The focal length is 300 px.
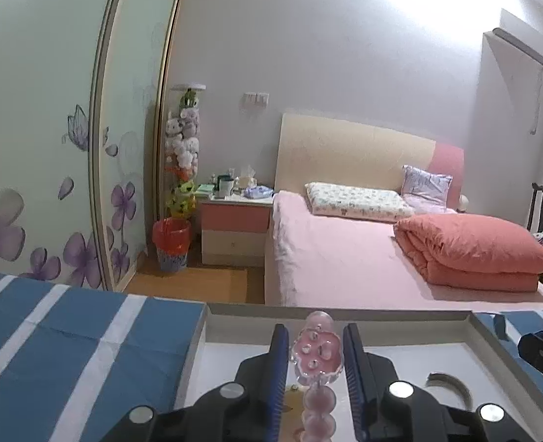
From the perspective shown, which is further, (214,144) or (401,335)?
(214,144)

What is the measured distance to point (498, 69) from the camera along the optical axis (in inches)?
73.86

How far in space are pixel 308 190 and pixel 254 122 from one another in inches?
24.79

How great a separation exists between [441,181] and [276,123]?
1.300m

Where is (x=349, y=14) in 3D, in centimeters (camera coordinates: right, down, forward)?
(49.8, -156.7, 182.3)

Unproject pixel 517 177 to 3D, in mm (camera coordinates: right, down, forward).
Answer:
(2290, -507, 2157)

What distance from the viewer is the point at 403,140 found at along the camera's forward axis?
203.9 cm

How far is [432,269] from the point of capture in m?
1.092

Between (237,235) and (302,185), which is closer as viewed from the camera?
(237,235)

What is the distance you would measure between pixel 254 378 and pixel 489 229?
1394 mm

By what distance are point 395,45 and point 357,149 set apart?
3.013ft

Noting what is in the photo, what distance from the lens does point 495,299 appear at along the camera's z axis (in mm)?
965

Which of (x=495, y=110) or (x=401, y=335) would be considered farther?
(x=495, y=110)

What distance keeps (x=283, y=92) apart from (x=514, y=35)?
2.132 m

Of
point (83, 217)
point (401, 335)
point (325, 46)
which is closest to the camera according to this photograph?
point (401, 335)

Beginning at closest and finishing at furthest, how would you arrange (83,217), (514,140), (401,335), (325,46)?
(401,335)
(83,217)
(325,46)
(514,140)

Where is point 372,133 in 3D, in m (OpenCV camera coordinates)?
(0.702, -0.649, 2.034)

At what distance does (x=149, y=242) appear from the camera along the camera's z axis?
2.079 metres

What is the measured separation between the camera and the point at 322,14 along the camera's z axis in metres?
1.829

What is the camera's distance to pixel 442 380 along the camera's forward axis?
0.236 m

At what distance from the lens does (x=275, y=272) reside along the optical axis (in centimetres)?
121.7

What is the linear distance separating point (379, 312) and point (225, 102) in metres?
2.012

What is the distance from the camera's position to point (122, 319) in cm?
30.9
